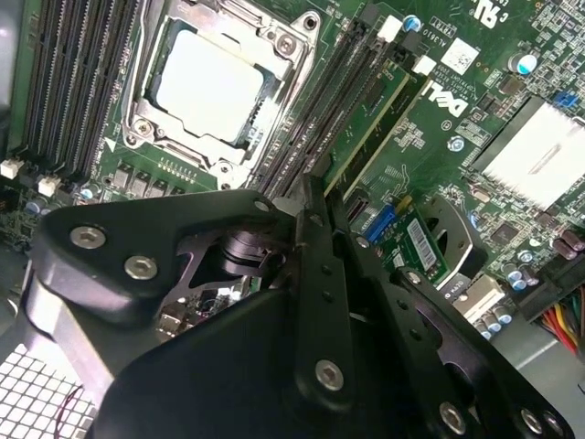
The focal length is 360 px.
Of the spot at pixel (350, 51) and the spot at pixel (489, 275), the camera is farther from the spot at pixel (489, 275).
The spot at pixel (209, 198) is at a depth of 11 cm.
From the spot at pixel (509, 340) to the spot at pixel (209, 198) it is 23 cm.
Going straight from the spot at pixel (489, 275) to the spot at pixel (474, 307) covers 2 cm.
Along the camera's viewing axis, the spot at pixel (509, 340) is 24 cm out.
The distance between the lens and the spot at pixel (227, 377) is 6 cm.
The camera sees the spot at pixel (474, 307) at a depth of 22 cm.
